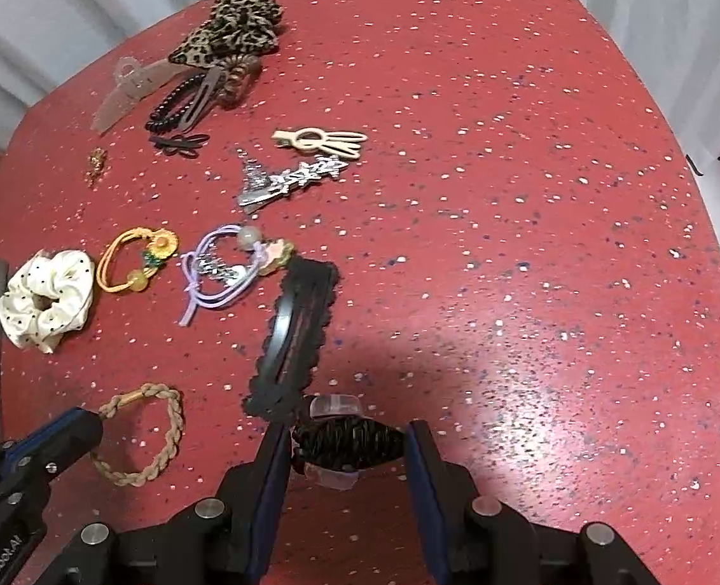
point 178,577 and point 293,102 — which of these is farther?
point 293,102

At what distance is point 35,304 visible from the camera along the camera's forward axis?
0.23 meters

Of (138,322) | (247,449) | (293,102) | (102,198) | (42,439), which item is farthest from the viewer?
(102,198)

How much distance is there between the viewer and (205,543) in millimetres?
57

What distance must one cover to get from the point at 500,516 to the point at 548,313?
0.13m

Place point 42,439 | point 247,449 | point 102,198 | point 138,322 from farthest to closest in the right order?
point 102,198 → point 138,322 → point 247,449 → point 42,439

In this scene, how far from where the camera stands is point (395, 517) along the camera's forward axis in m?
0.15

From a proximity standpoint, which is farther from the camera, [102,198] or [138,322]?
[102,198]

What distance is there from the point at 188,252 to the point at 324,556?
18.4 cm

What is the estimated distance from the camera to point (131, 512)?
7.09 inches

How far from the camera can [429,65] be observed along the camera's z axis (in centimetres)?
23.5

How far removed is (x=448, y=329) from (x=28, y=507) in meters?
0.19

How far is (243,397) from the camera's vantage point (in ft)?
0.61

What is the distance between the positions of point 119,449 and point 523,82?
1.132 feet

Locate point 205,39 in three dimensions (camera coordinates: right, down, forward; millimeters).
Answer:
(-125, -218, 263)

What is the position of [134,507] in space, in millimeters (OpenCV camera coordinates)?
(-135, 125, 181)

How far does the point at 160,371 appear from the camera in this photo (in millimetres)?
204

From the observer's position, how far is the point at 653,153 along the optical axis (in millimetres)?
184

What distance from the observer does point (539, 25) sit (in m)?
0.24

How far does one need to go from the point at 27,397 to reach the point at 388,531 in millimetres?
300

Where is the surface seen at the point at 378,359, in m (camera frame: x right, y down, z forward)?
(0.009, 0.031, 0.179)

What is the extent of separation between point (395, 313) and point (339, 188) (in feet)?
0.26

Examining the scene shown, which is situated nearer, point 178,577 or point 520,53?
point 178,577
